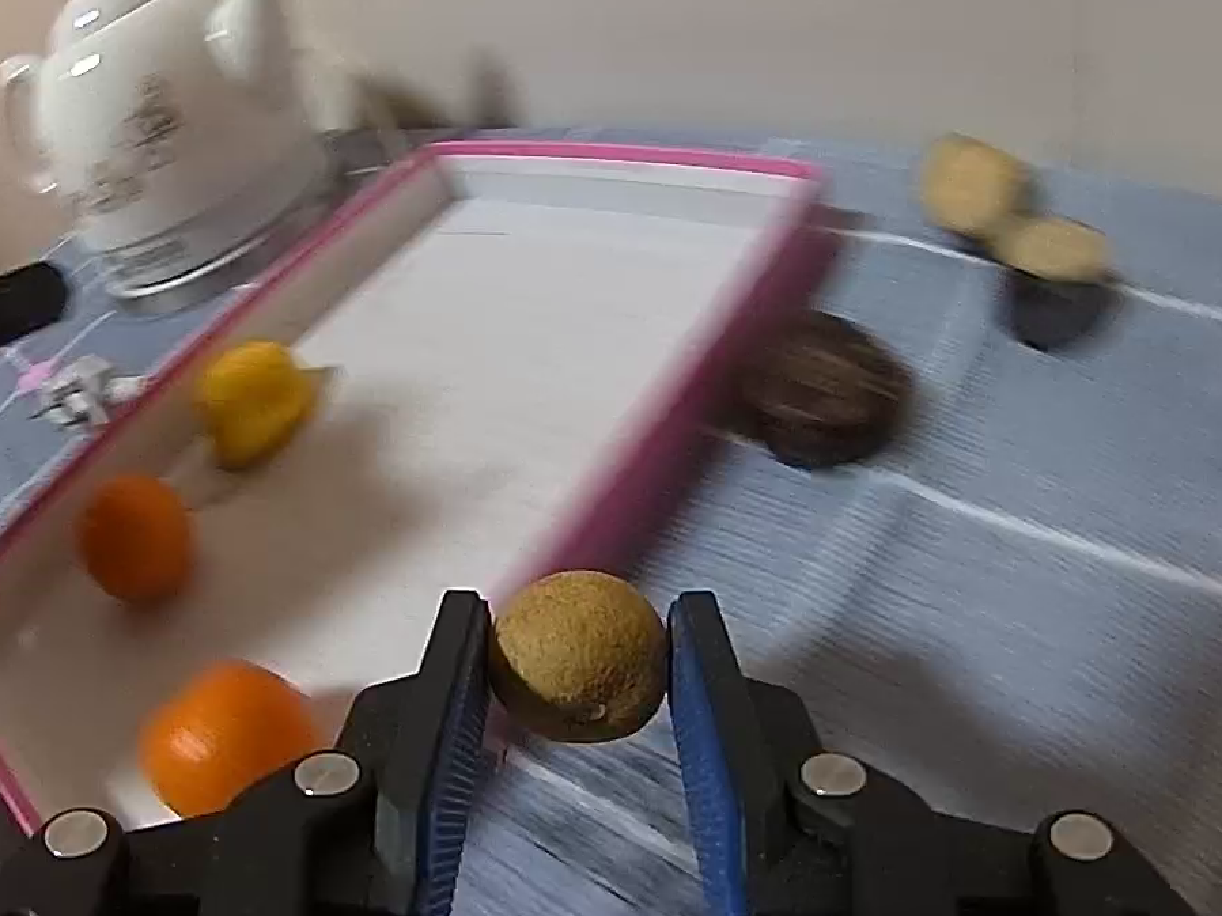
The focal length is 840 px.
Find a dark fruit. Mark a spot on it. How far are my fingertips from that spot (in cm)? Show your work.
Where the fingertips would meet: pixel (584, 619), depth ≈ 12.9 cm
Dark fruit: pixel (823, 388), depth ≈ 20.5 cm
Forward = object depth − fingertip depth = 20.5 − 12.9 = 7.6 cm
Right of the fingertips ≈ 6.1 cm
Down from the fingertips ≈ -3.7 cm
Straight-line distance = √(forward² + right² + down²) = √(7.6² + 6.1² + (-3.7)²) = 10.4 cm
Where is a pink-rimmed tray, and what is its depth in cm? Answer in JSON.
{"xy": [674, 457], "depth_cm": 21.7}
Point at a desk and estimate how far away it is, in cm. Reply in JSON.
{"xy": [1069, 570], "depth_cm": 16.8}
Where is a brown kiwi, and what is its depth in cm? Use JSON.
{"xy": [581, 657], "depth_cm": 10.9}
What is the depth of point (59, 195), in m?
0.370
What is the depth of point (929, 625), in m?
0.170
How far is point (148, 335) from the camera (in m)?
0.389
